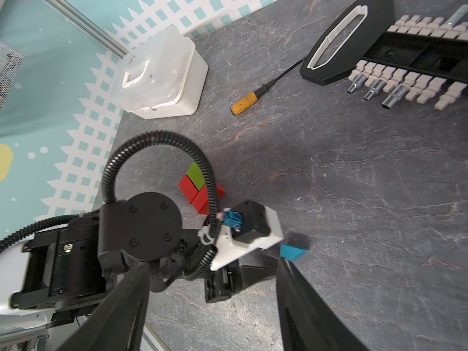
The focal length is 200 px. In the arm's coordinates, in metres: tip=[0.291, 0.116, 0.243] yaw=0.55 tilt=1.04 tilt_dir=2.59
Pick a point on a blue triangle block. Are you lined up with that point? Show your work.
Blue triangle block: at (291, 252)
Going straight down, the gripper lands at: (312, 271)
Offset right in the image ~ -0.021 m
Offset up in the image ~ 0.022 m
Image right, in the arm's axes = (cos(yaw), sin(yaw)) = (cos(0.55), sin(0.55)) = (0.853, 0.523)
Image up, in the arm's axes = (-sin(yaw), cos(yaw)) = (-0.523, 0.853)
Move = offset right * image right + offset up * image up = -0.021 * (0.853, 0.523) + 0.022 * (-0.523, 0.853) = (-0.029, 0.008) m
Target = tip + move = (0.291, 0.116) + (-0.029, 0.008) = (0.262, 0.124) m
Length of the move = sqrt((-0.029)**2 + 0.008**2) = 0.030 m
Lined up (within 0.02 m)? 0.030 >= 0.02, so no
